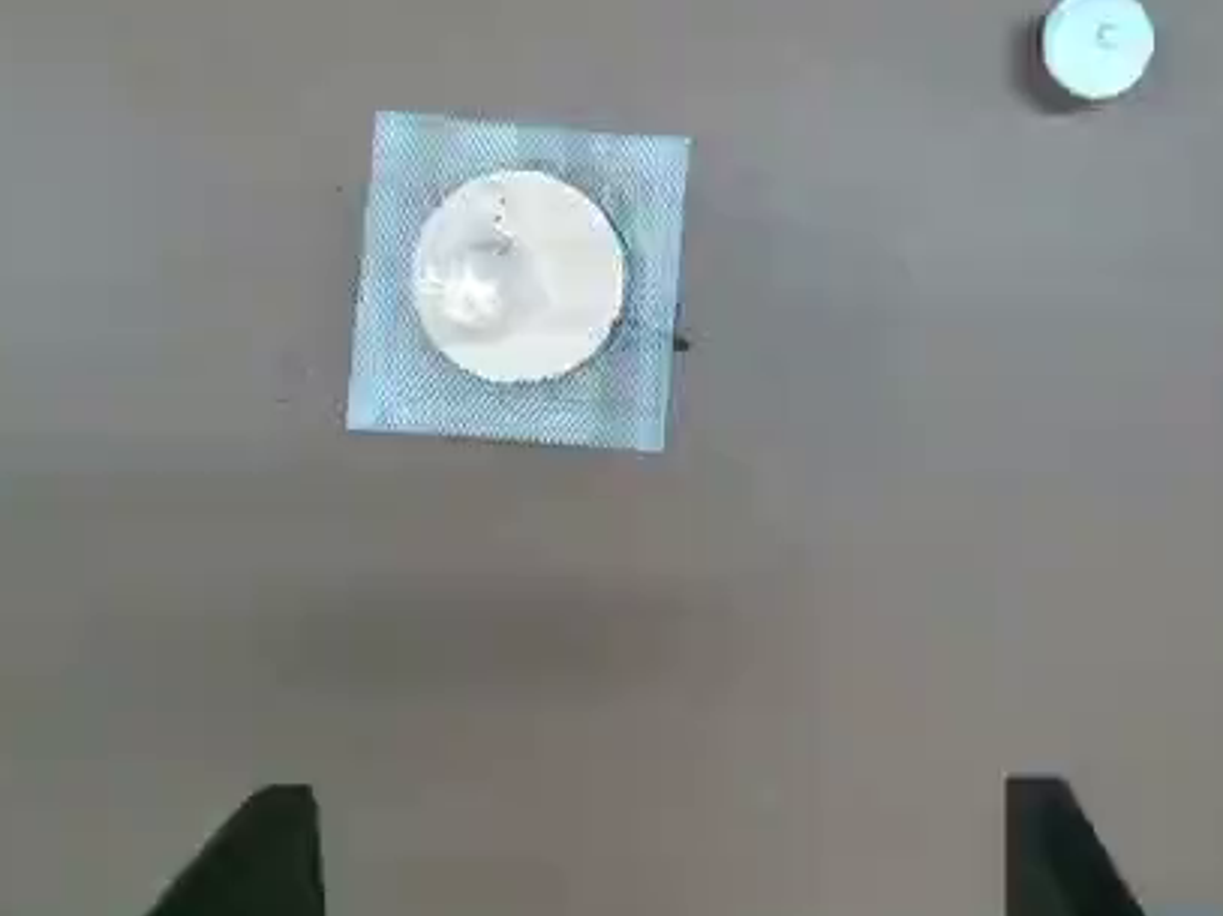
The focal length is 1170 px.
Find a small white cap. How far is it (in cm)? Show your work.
Pixel: (1098, 37)
Edge pixels: (1044, 43), (1152, 43)
Apparent span = 1152 - 1044 = 108 px
Physical span ≈ 5.2 cm
Depth = focal length * physical span / apparent span = 1170 * 5.2 / 108 = 56.3 cm
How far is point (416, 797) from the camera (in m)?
0.60
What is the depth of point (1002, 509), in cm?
59.6
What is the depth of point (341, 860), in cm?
60.6
